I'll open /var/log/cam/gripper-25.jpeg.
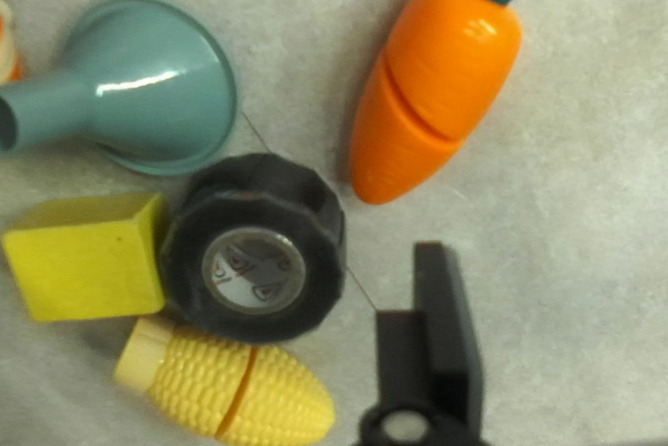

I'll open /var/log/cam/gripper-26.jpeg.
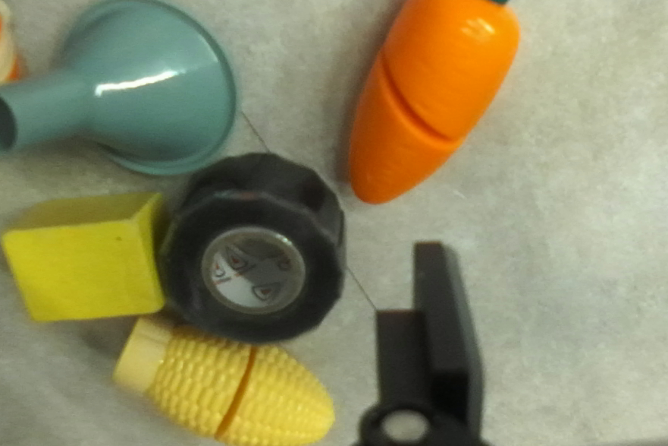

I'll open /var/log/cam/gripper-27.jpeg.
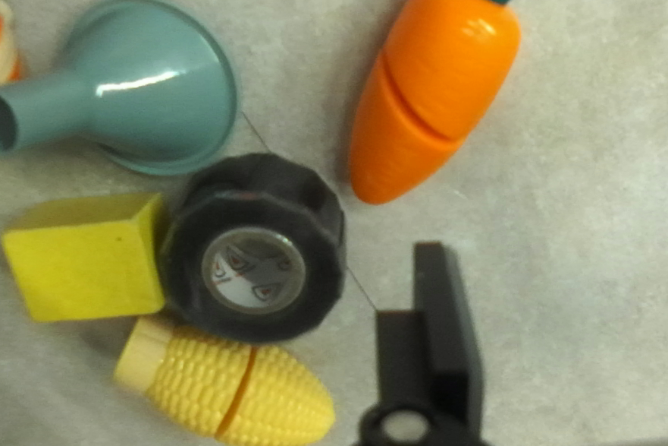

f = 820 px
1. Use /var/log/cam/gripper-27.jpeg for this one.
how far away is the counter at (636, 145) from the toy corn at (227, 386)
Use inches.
Around 6.0 inches
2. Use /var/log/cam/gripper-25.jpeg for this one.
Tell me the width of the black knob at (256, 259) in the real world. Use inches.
Around 2.1 inches
